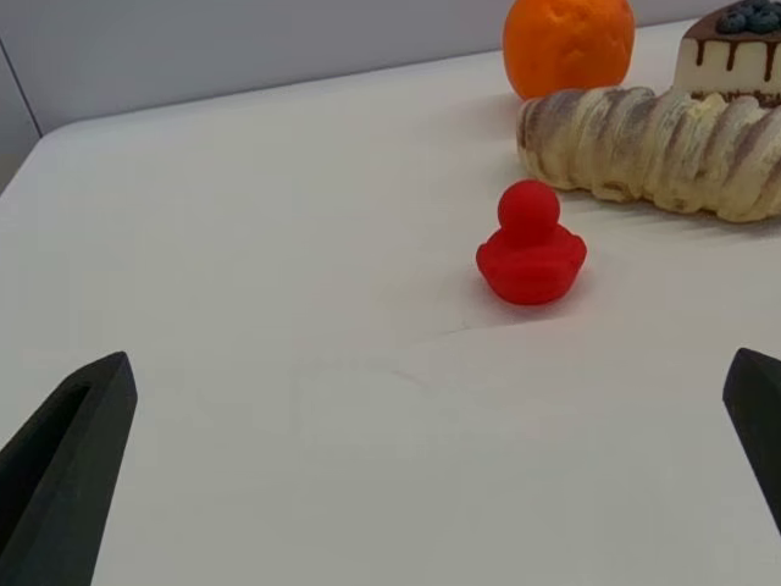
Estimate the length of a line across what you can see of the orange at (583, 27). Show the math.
Physical size ≈ 7.2 cm
Endpoints: (503, 41), (633, 20)
Apparent size = √((633 − 503)² + (41 − 20)²) = 132 px
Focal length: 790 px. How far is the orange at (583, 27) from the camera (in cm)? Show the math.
Distance = focal length × physical size / apparent size = 790 × 7.2 / 132 = 43.1 cm
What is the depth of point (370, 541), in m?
0.252
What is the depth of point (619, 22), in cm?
43.3
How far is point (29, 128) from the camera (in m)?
0.599
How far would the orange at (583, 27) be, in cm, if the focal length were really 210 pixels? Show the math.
Distance = focal length × physical size / apparent size = 210 × 7.2 / 132 = 11.5 cm
